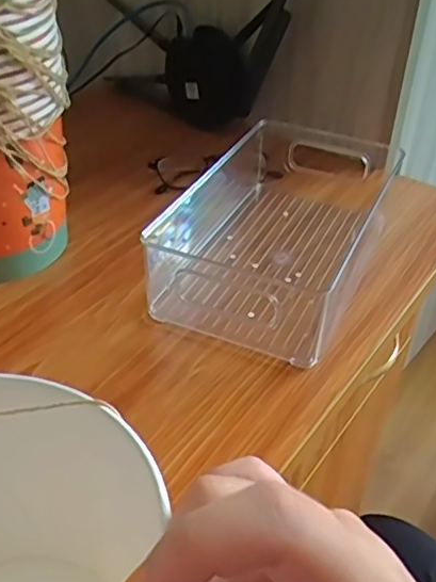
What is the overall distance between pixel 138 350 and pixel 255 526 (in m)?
0.34

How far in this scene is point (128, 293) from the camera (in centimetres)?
53.1

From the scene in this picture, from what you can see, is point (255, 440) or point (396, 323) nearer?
point (255, 440)

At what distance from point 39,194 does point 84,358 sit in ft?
0.47

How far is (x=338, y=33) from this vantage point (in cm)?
69.2

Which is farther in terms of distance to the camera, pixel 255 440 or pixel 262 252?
pixel 262 252

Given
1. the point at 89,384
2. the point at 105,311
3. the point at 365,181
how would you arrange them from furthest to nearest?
1. the point at 365,181
2. the point at 105,311
3. the point at 89,384

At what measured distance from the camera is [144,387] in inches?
17.90

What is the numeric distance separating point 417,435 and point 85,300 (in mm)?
1089

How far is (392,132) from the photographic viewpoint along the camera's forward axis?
723 millimetres

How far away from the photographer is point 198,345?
0.49 metres

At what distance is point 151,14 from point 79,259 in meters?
0.39

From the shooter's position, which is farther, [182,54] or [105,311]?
[182,54]

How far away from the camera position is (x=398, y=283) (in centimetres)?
54.7

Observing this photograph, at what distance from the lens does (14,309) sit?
20.18 inches

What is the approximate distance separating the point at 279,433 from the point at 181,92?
1.672ft

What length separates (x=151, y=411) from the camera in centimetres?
43.6

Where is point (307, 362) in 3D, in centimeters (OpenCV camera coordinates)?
(6.8, 5.5, 47.1)

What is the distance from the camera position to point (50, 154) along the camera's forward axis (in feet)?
1.68

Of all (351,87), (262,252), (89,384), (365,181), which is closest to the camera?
(89,384)

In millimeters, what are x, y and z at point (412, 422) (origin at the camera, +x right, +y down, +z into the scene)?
(443, 301, 1396)

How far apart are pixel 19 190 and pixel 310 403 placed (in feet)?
0.91

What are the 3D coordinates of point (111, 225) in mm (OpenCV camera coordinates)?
(-106, -65, 623)
